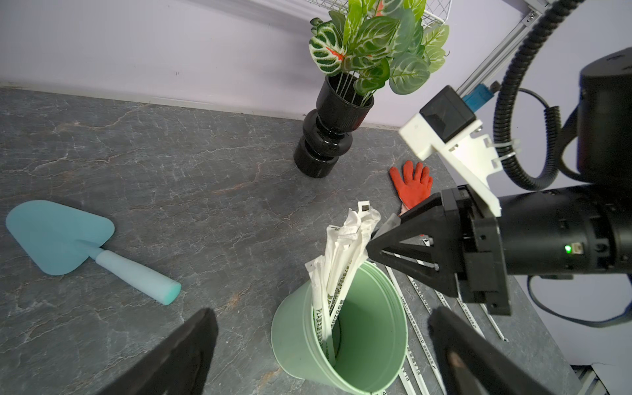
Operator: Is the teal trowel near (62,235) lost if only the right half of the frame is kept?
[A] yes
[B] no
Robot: [A] yes
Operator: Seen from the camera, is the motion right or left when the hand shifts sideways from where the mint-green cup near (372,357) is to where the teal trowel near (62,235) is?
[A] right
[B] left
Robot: [B] left
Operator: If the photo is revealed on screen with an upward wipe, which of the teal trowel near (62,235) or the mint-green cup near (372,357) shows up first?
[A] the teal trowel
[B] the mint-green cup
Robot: [B] the mint-green cup
